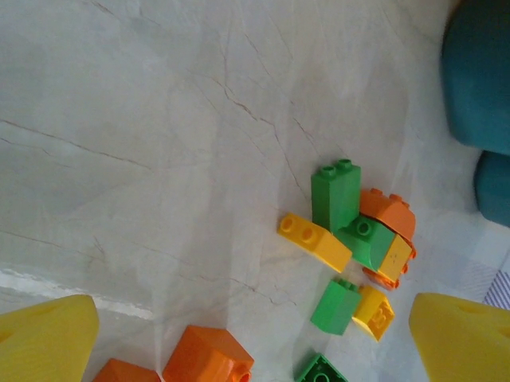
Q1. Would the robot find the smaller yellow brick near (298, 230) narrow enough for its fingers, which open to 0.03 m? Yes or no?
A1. yes

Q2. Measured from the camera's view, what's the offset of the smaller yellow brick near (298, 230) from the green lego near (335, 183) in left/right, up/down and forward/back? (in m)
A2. left: 0.025, down: 0.028, back: 0.011

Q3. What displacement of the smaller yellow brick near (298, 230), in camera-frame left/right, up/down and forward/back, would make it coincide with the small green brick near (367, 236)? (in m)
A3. right: 0.052, down: 0.008, forward: 0.030

